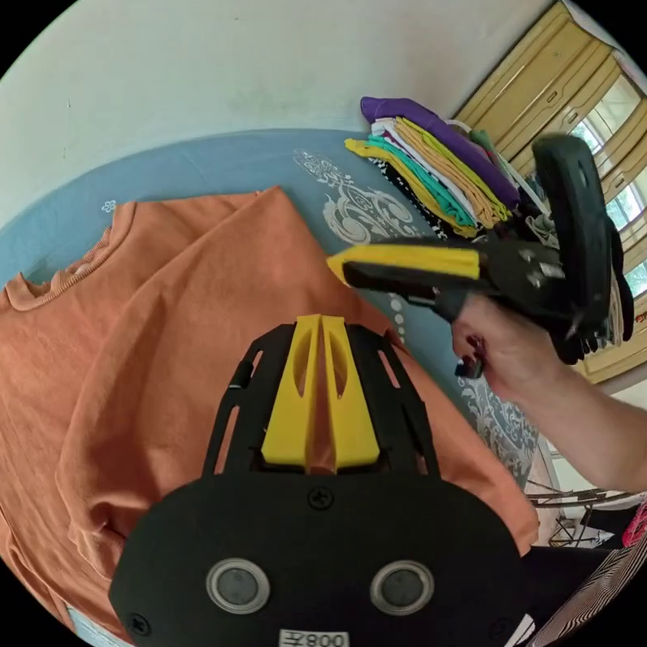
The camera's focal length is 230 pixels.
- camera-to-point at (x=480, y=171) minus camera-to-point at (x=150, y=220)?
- ~173 mm
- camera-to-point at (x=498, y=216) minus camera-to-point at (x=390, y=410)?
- ~344 mm
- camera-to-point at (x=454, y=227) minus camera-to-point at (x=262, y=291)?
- ~247 mm
